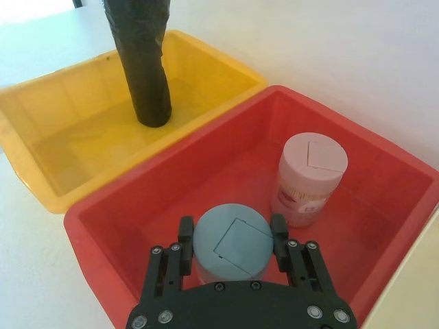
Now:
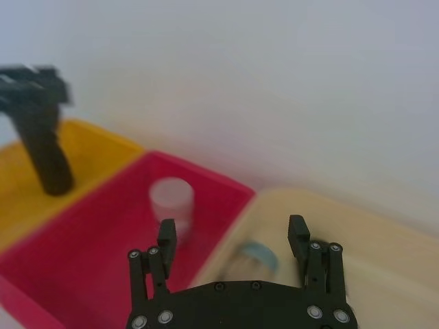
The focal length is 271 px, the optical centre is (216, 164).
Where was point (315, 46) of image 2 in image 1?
out of view
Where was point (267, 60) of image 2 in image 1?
out of view
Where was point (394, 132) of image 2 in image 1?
out of view
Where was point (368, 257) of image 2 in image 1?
out of view
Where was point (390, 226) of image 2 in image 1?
out of view
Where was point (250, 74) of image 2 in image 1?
out of view
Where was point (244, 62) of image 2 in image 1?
out of view
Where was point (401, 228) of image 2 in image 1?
out of view
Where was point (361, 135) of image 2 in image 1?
out of view
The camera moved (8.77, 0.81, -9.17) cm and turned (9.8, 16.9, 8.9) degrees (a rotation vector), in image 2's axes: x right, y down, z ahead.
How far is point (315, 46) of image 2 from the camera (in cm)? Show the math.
Match in image 1: out of view, so can't triangulate
Depth ≈ 24.5 cm
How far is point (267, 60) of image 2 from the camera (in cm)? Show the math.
Match in image 1: out of view, so can't triangulate
Depth ≈ 27.7 cm
